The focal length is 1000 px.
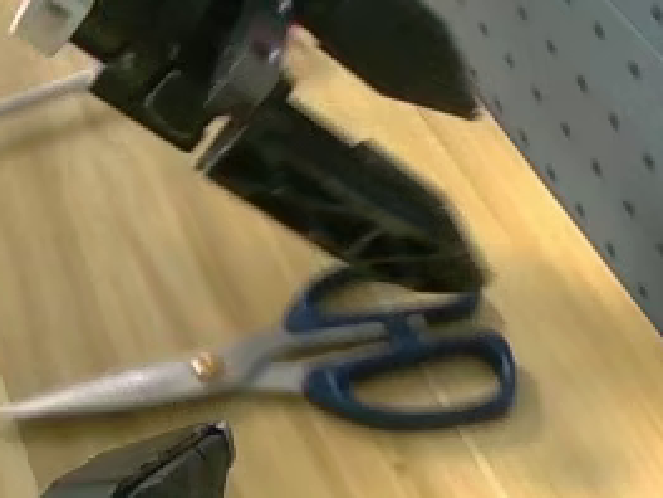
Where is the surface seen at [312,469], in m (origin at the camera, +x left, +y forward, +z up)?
(0.006, 0.351, -0.079)

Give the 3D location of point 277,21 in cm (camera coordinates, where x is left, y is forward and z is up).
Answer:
(1.1, 23.5, 5.1)

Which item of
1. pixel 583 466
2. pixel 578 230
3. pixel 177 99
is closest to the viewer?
pixel 177 99

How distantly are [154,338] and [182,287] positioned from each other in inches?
1.06

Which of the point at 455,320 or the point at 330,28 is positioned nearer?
the point at 330,28

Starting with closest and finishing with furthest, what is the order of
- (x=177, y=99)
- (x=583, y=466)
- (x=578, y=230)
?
(x=177, y=99) → (x=583, y=466) → (x=578, y=230)

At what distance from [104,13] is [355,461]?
0.19m

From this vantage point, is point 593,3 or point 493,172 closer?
point 593,3

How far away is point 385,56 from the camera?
0.859 feet

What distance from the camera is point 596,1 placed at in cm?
37.4

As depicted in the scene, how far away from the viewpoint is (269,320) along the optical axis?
398 mm

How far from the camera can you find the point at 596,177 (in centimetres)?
40.1

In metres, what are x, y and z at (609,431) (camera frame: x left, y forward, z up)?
(-0.107, 0.368, -0.070)

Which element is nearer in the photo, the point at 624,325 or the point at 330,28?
the point at 330,28

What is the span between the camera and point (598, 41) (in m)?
0.38

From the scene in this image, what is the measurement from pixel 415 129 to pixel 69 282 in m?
0.18

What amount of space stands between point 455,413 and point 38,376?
0.15 m

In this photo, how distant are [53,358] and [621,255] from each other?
224mm

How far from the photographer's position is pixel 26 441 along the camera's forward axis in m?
0.36

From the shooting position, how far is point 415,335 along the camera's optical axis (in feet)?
1.24

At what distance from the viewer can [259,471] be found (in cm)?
35.0

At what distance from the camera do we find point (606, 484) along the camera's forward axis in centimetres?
35.2

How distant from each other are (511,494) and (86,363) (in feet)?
0.54
